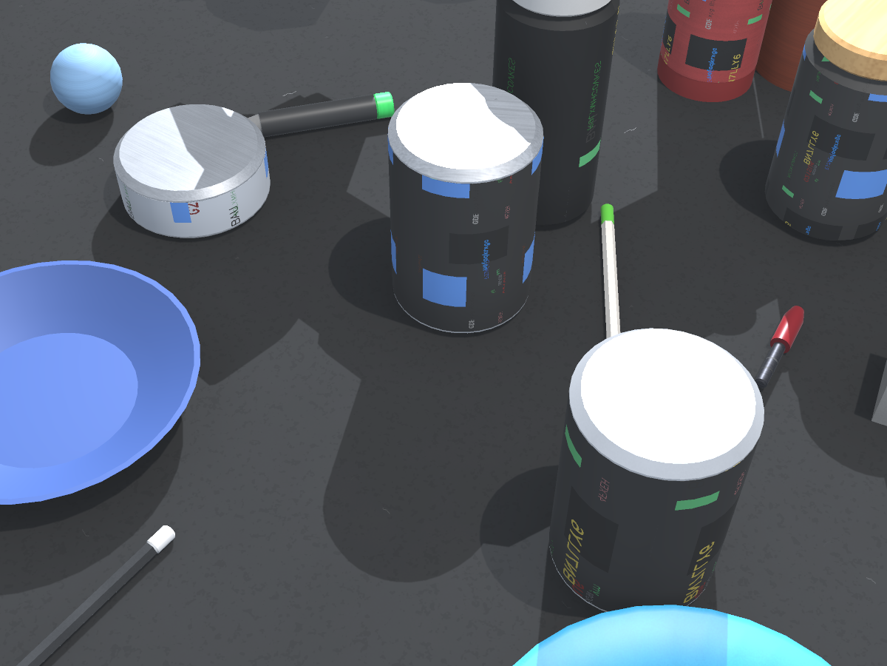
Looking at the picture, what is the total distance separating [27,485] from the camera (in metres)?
0.53

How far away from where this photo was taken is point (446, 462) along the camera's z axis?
1.830 ft

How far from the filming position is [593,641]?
47.7 cm

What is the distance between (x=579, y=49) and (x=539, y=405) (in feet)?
0.58

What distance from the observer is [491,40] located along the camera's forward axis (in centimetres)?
79.4

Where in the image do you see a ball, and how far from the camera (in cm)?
(86, 78), 70.4 cm

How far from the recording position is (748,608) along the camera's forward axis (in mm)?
507

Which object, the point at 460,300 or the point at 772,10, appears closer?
the point at 460,300

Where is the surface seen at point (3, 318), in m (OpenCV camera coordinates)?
(-0.226, -0.007, 0.602)

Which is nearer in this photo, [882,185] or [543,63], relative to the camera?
[543,63]

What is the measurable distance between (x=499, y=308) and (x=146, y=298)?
18.1 centimetres

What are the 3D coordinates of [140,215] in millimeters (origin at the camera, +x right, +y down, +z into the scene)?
(-169, -65, 653)

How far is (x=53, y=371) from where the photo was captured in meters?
0.59

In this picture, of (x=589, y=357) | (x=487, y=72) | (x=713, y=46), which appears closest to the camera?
(x=589, y=357)

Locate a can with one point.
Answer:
(192, 171)

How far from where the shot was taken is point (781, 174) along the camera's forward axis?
2.142ft

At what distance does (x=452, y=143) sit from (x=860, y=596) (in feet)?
0.89

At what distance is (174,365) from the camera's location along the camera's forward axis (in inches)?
22.68

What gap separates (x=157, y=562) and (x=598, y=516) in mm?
199
